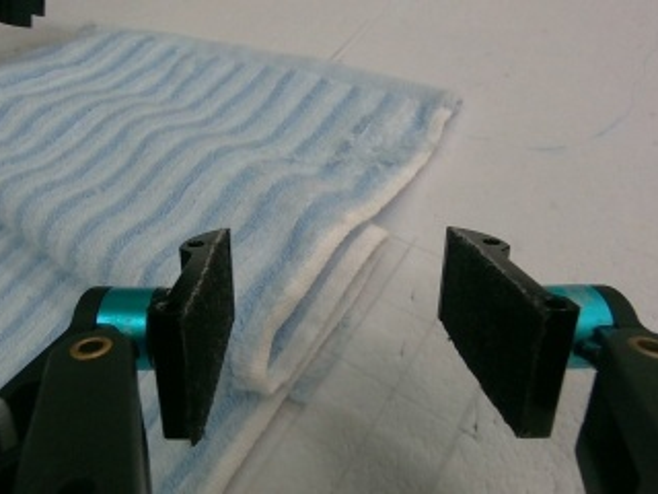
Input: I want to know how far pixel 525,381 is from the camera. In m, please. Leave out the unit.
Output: 0.076
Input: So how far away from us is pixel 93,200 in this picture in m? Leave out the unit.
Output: 0.181
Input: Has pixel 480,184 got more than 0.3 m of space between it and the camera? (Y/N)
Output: N
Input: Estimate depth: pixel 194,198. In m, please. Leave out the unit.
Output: 0.175
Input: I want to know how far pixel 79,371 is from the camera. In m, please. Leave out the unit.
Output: 0.058
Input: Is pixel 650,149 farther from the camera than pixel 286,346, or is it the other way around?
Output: pixel 650,149
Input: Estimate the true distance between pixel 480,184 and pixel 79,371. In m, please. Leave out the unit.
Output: 0.151
